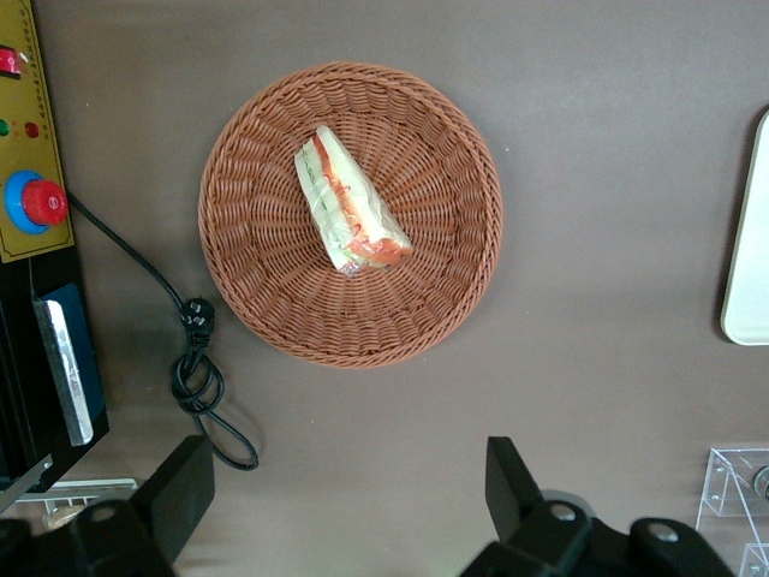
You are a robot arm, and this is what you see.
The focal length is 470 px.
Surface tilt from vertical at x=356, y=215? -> ~47 deg
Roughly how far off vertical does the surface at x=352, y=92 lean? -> ~33 deg
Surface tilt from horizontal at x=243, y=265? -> ~56 deg
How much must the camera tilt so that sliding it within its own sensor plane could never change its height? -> ~15 deg
